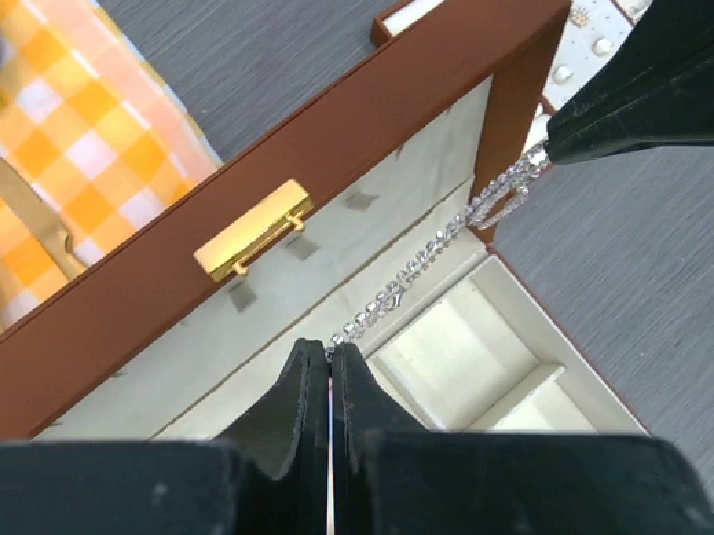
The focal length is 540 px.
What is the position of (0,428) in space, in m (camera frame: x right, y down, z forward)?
(-0.088, 0.040, 0.128)

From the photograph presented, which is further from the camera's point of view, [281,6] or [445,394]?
[281,6]

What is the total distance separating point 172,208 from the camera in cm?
14.5

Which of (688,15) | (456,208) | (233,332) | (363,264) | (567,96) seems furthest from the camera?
(567,96)

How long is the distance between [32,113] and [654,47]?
37.6 cm

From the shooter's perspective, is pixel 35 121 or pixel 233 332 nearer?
pixel 233 332

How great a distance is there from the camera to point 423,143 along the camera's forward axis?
0.199 metres

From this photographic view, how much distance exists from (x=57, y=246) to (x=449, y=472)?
374 millimetres

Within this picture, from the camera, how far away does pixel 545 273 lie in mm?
380

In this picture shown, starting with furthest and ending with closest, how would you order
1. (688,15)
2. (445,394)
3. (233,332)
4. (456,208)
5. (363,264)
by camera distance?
(445,394), (456,208), (363,264), (233,332), (688,15)

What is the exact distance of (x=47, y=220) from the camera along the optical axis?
349 mm

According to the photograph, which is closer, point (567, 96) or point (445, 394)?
point (445, 394)

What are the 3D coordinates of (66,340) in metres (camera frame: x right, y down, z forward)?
(-0.074, 0.019, 0.134)

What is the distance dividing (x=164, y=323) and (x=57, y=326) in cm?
2.8

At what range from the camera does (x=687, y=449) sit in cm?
36.8

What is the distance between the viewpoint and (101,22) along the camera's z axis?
14.76 inches

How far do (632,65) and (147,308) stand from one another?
127 mm

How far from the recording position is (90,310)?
136 mm

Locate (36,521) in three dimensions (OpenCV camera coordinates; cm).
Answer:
(-1.9, 1.5, 3.0)

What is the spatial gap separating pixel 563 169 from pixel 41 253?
0.363 m

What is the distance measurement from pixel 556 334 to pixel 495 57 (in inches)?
7.92

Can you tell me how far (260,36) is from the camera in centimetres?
39.1

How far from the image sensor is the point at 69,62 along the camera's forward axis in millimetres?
366
